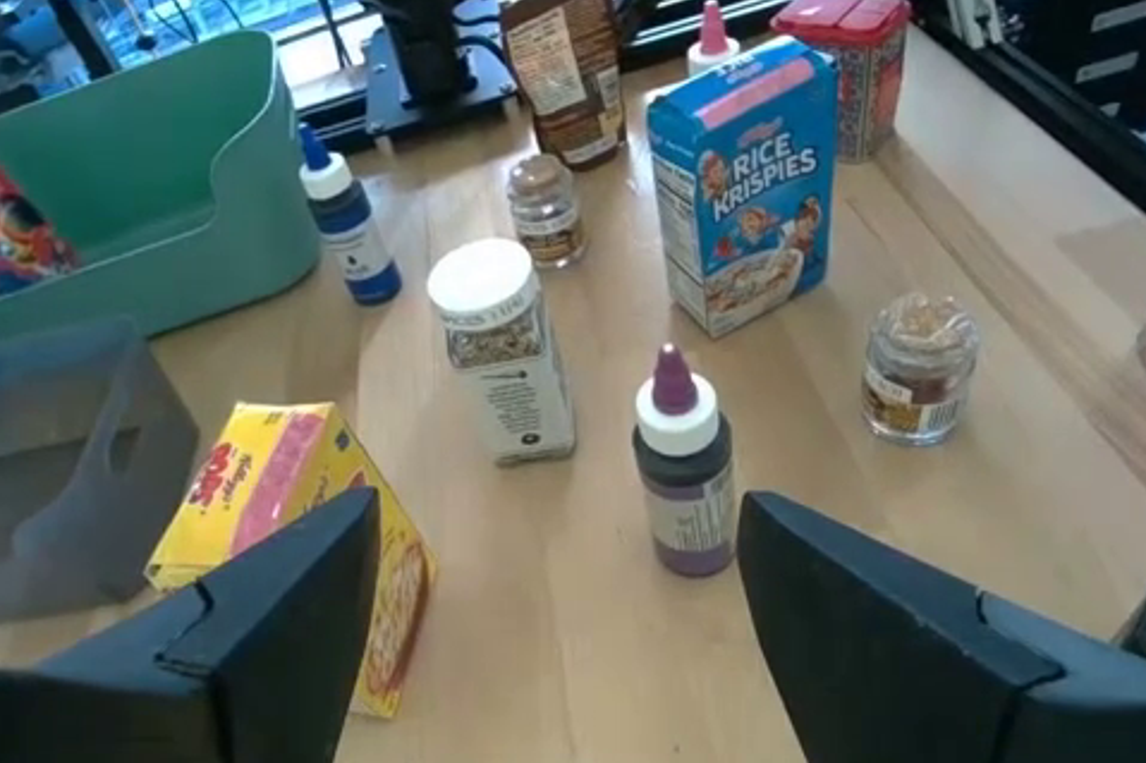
(1) Grasp planning: width of the purple bottle in cm? Reply in plain English.
Solution: That'd be about 3.3 centimeters.
(2) will need to grip the white-capped jar at column 482, row 283, how wide is it
(in cm) Reply in plain English.
Solution: It measures about 4.4 centimeters.
(3) checking depth order, the purple bottle or the red box at column 852, row 25 nearer the camera? Reply in plain English.
Solution: The purple bottle sits closer.
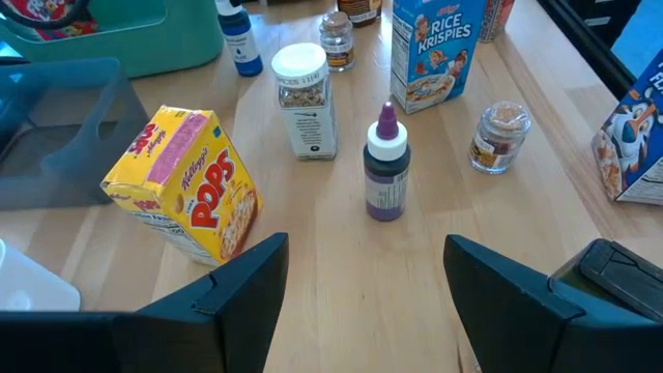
(4) Grasp planning: width of the yellow box in cm? Reply in plain English.
Solution: That'd be about 7.9 centimeters.
(5) will need to grip the purple-capped bottle, how wide is it
(in cm) Reply in plain English.
Solution: It measures about 3.3 centimeters.
(6) checking depth order, the white-capped jar at column 300, row 67 or the purple-capped bottle nearer the camera? Reply in plain English.
Solution: The purple-capped bottle sits closer.
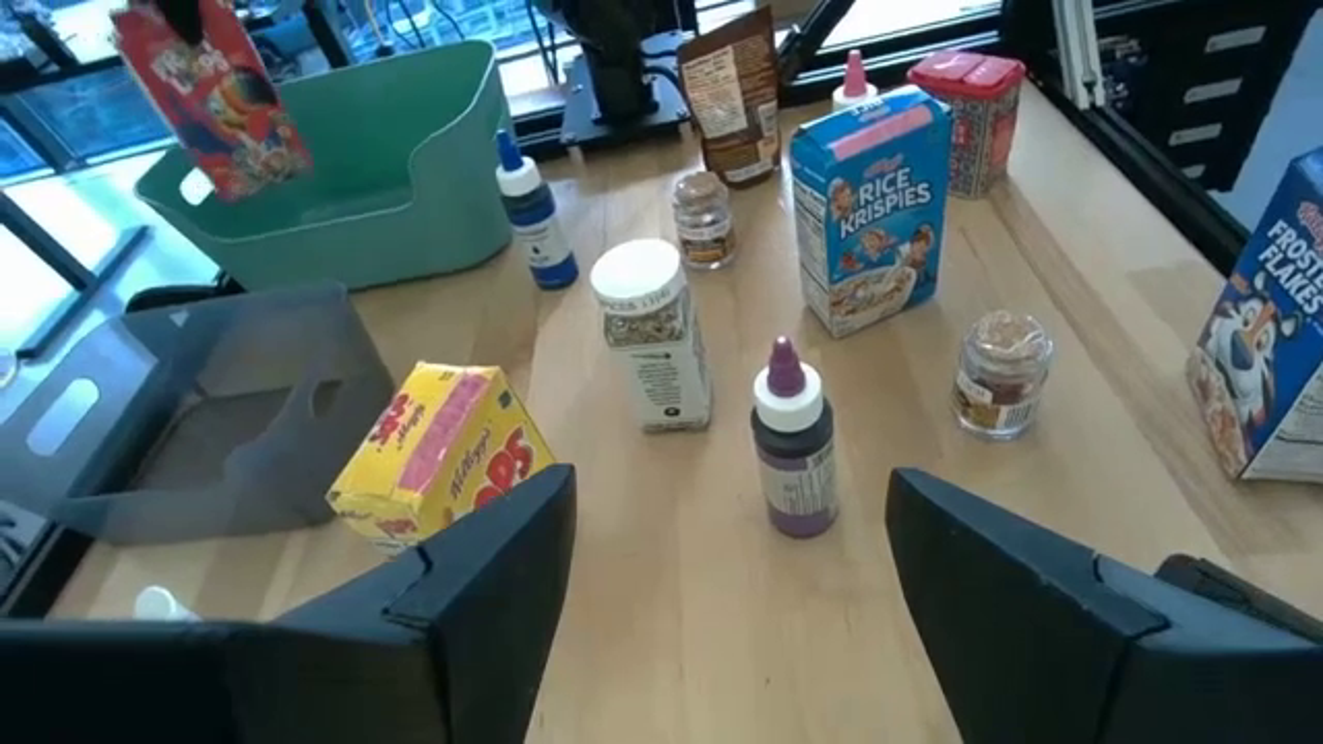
(7) checking depth order, the red box at column 972, row 79 or the white-capped jar at column 641, row 288 nearer the camera? Reply in plain English.
Solution: The white-capped jar sits closer.
